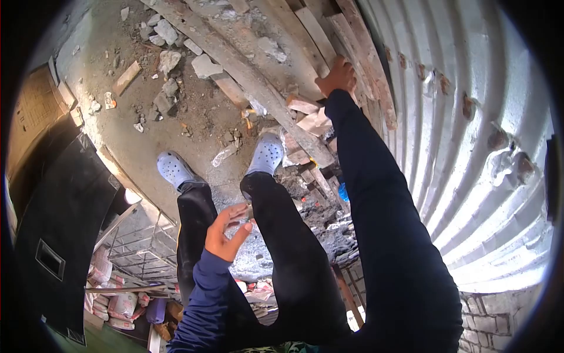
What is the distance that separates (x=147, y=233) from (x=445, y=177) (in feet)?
4.638

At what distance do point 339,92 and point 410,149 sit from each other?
30.7 cm

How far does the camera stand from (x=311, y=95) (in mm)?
573

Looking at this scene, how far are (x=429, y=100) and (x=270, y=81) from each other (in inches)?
18.48

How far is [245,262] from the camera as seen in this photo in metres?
1.387

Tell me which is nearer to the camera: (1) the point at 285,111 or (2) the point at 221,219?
(2) the point at 221,219

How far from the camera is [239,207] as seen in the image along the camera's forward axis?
366mm

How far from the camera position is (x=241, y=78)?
48.7 cm

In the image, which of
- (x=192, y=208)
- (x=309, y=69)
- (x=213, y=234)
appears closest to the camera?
(x=213, y=234)

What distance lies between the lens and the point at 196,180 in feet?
2.323

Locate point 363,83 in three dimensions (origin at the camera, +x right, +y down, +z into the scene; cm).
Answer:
(25.2, -30.1, 46.4)

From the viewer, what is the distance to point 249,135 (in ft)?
2.259

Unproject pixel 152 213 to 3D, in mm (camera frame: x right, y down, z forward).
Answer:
(-731, 184, 805)

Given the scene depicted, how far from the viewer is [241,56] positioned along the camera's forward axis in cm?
44.6

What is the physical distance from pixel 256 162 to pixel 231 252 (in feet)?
1.465

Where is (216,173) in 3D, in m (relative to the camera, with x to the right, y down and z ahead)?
(-0.292, -0.032, 0.761)

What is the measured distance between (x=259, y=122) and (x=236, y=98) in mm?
142

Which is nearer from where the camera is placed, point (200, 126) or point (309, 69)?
point (309, 69)

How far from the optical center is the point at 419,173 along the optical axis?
0.478m

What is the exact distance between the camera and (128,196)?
2.161 ft

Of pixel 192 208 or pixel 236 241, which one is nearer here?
pixel 236 241

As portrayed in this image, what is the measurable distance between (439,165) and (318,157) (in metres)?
0.494

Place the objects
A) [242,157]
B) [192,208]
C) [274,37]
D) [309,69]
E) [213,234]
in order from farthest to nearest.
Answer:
1. [242,157]
2. [192,208]
3. [309,69]
4. [274,37]
5. [213,234]
